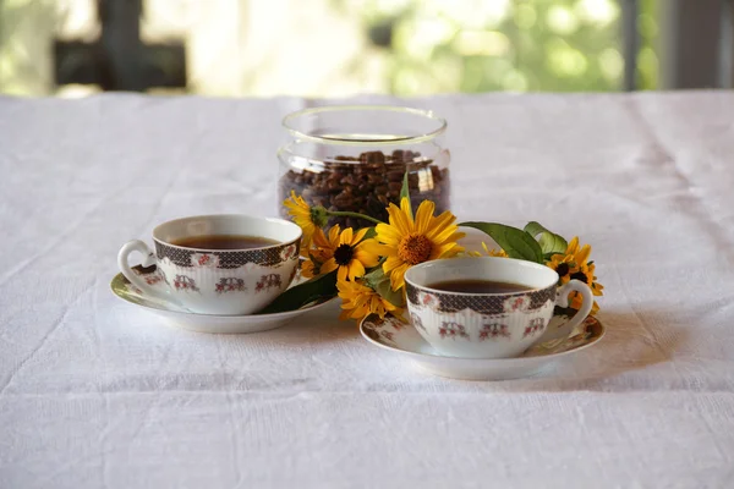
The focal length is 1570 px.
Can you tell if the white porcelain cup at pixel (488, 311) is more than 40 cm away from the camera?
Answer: yep
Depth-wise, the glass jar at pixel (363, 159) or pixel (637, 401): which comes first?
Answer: pixel (637, 401)
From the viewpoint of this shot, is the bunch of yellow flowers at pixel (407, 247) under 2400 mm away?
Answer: yep
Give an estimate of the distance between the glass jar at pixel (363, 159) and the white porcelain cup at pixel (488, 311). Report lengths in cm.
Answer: 26.1
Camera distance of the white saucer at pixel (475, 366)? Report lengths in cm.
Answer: 90.7
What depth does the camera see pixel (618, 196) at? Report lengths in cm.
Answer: 140.5
